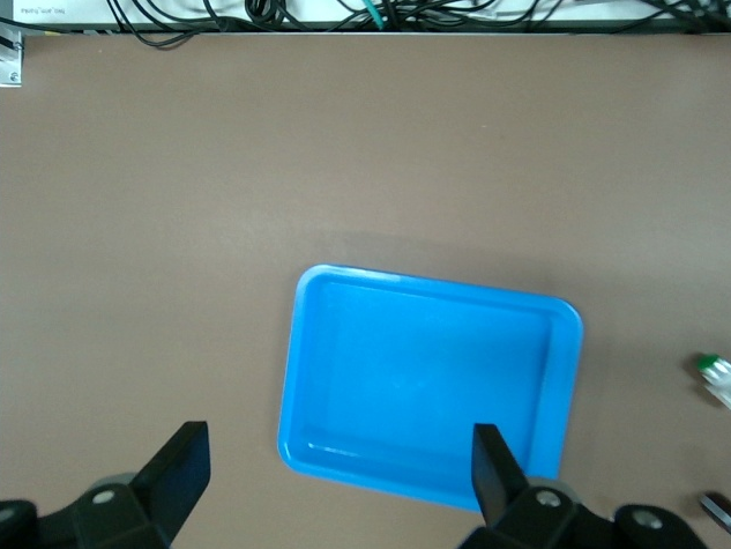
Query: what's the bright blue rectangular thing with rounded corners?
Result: a shallow plastic tray
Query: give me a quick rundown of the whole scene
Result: An empty blue tray sits on a plain brown surface, with black gripper fingers coming in from the bottom corners. A tangle of mostly black cables runs along the top edge. At the right edge there's a partly cut-off silvery item with a green end, and a small dark item below it.
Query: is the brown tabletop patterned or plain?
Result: plain, with a slight sheen
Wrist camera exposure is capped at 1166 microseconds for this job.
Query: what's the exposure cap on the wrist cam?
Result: The wrist camera exposure is capped at 1166 microseconds.
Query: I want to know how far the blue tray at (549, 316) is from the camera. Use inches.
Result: 20.4 inches
